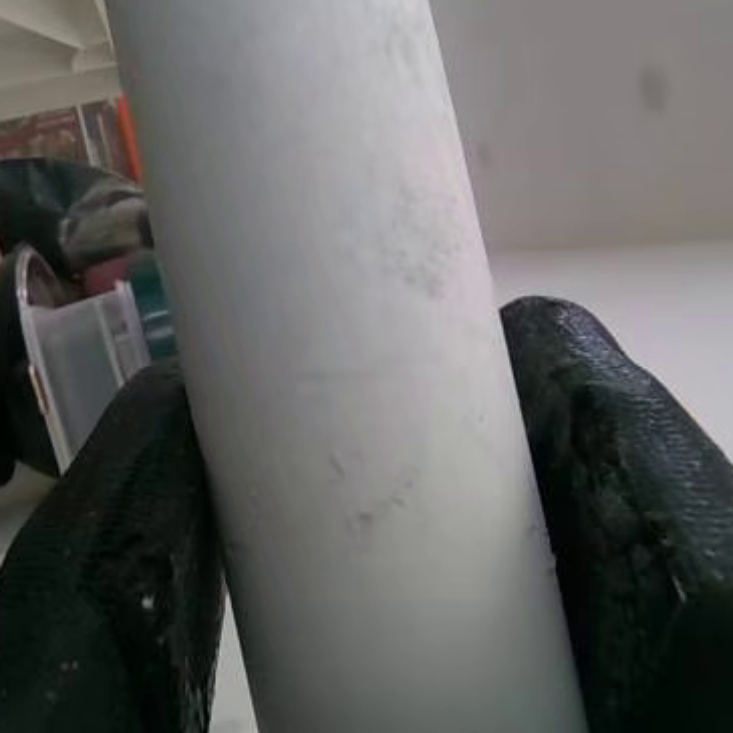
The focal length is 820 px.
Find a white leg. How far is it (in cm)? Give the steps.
Location: (391, 580)
Endpoints: (173, 300), (479, 236)
Size in pixels = sqrt((479 - 173)**2 + (300 - 236)**2) = 313 px
Real size ~ 2.6 cm
Distance from the camera = focal length * real size / size in pixels = 820 * 2.6 / 313 = 6.8 cm
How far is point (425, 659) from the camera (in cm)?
6.3
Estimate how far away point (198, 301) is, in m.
0.07
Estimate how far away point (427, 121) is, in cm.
6.6
